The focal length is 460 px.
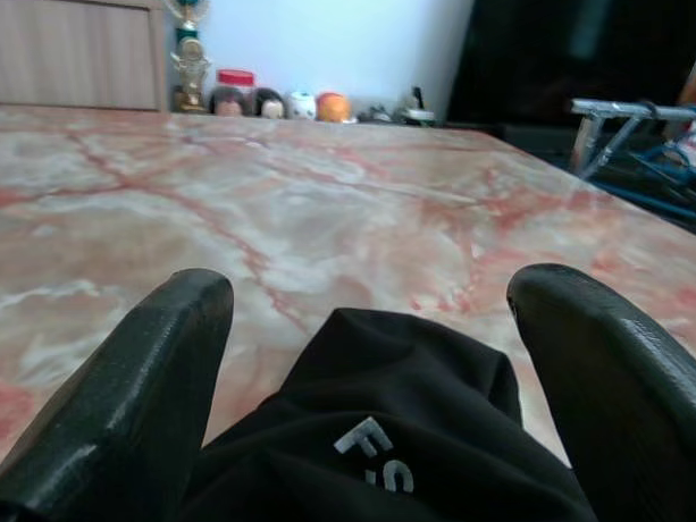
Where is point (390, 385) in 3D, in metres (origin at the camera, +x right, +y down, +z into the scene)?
(0.017, 0.051, 0.189)

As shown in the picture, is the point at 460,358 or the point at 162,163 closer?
the point at 460,358

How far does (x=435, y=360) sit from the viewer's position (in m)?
0.219

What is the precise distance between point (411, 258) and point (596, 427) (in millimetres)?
329

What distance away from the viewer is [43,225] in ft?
1.227

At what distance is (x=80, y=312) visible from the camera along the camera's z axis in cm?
28.2

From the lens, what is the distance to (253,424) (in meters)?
0.184

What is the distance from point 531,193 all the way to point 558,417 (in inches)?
23.13

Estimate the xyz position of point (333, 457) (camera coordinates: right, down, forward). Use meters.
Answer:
(-0.005, 0.069, 0.161)

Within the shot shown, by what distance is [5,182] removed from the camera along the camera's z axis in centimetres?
43.9

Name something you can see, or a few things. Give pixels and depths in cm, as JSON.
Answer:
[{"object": "garment", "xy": [400, 423], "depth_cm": 16.4}]

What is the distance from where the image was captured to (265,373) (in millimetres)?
258

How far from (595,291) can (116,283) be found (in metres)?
0.307

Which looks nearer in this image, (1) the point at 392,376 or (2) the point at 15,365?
(1) the point at 392,376

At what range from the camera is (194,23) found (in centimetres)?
119.5

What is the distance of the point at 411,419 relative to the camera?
0.559ft

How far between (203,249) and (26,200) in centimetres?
18.2

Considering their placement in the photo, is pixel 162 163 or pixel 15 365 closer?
pixel 15 365
